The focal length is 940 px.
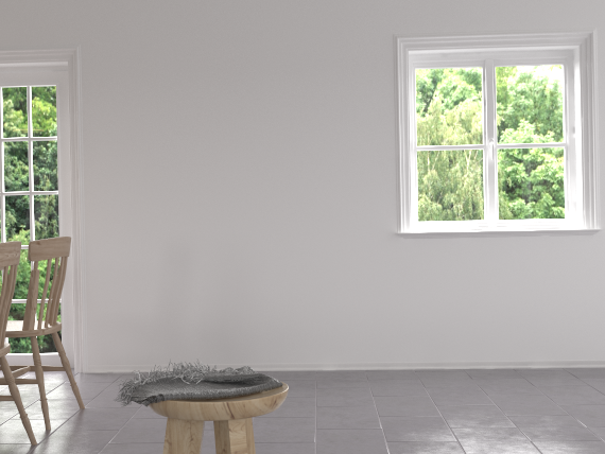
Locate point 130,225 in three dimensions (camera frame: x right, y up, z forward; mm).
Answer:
(-1100, 10, 5958)

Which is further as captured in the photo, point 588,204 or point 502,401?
point 588,204

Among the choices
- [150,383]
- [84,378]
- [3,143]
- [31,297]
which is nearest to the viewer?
[150,383]

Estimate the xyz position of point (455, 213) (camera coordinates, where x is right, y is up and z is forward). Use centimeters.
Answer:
(99, 9, 614)

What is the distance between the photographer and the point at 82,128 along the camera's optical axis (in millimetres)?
5952

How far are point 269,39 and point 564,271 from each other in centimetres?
234

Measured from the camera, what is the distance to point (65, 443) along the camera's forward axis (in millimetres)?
4099

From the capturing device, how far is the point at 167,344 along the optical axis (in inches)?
235

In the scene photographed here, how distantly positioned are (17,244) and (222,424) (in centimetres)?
161

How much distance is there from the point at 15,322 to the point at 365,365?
2229 mm

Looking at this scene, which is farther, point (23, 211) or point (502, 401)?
point (23, 211)

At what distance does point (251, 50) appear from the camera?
5.93 meters

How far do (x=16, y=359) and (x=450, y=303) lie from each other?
2863 mm

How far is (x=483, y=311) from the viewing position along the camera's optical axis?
19.5ft

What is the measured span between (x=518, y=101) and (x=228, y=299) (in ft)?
7.40

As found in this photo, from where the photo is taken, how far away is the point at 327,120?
5.93m

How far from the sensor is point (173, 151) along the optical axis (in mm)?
5947

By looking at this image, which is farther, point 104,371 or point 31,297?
point 104,371

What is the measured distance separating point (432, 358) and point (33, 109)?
3.06 meters

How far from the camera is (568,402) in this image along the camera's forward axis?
192 inches

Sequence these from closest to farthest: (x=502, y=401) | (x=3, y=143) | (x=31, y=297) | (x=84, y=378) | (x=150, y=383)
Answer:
(x=150, y=383)
(x=31, y=297)
(x=502, y=401)
(x=84, y=378)
(x=3, y=143)

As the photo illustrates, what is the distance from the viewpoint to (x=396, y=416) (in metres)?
4.59

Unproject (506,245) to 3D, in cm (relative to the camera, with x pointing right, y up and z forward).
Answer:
(127, -12, 592)
